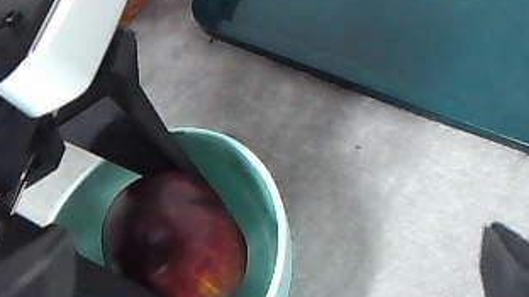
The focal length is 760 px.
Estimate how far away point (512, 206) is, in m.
0.342
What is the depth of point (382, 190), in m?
0.367
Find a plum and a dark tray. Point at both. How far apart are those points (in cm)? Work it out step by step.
Plum: at (170, 235), depth ≈ 29.2 cm
Dark tray: at (528, 5), depth ≈ 38.9 cm
Gap in the image plane ≈ 19.4 cm
Depth gap = 38.9 − 29.2 = 9.7 cm
Straight-line distance = √(gap in the image plane² + depth gap²) = √(19.4² + 9.7²) = 21.7 cm
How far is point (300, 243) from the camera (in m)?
0.366
